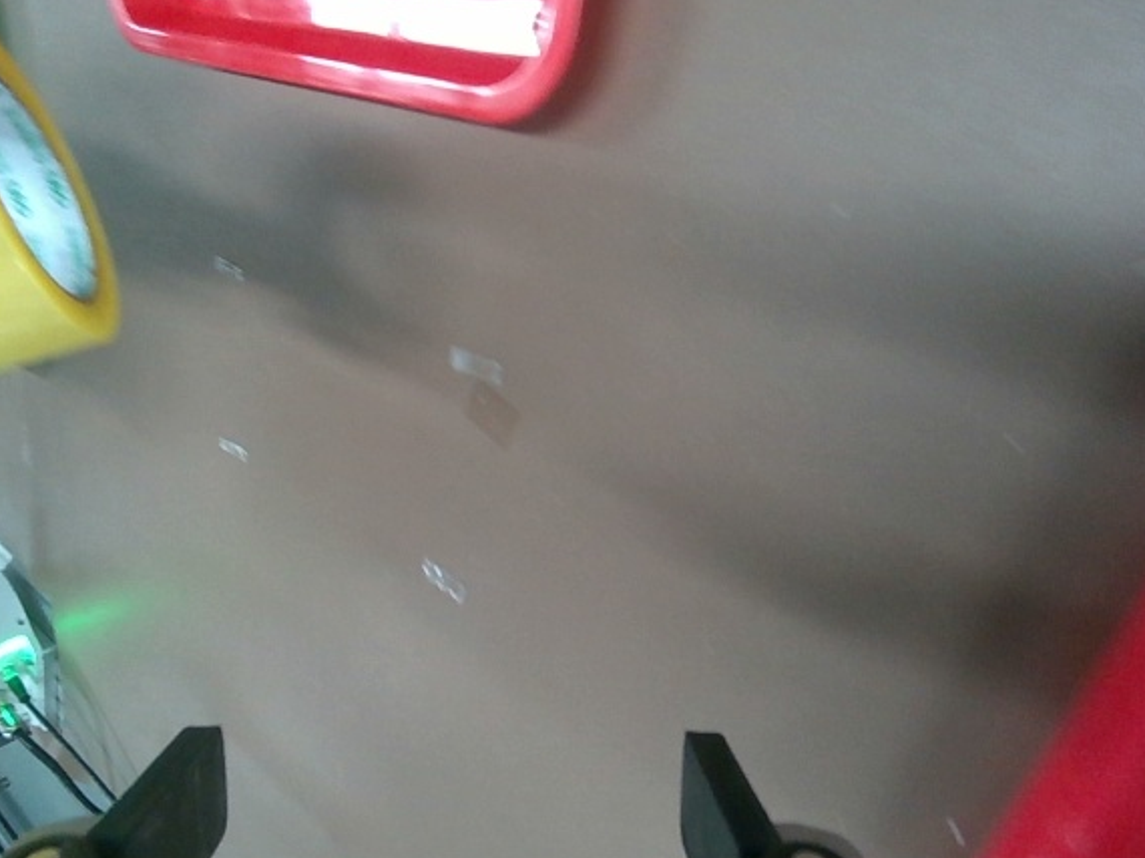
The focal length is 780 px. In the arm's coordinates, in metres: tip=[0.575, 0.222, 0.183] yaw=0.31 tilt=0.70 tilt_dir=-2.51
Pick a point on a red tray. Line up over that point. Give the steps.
Red tray: at (456, 49)
Spot straight below the gripper: (781, 496)
Offset right in the image: about -0.150 m
Offset up in the image: about 0.172 m
Image right, in the arm's axes = (cos(yaw), sin(yaw)) = (cos(0.31), sin(0.31)) = (0.952, 0.305)
Image up, in the arm's axes = (-sin(yaw), cos(yaw)) = (-0.305, 0.952)
Move = offset right * image right + offset up * image up = -0.150 * (0.952, 0.305) + 0.172 * (-0.305, 0.952) = (-0.195, 0.118) m
Target = tip + move = (0.575, 0.222) + (-0.195, 0.118) = (0.380, 0.340) m
Distance to move = sqrt((-0.195)^2 + 0.118^2) = 0.228 m
Lined up already (within 0.02 m)? 0.228 >= 0.02, so no
